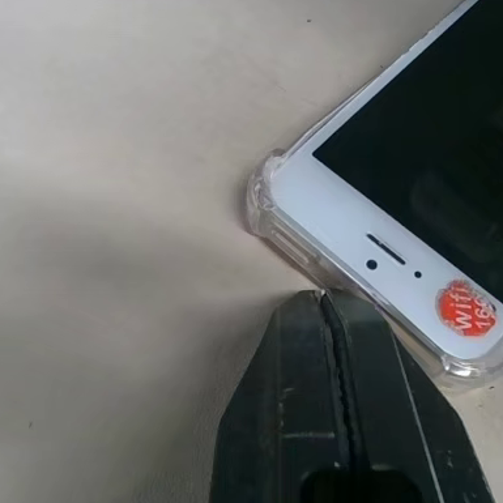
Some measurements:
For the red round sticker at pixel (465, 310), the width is 1.1 centimeters.
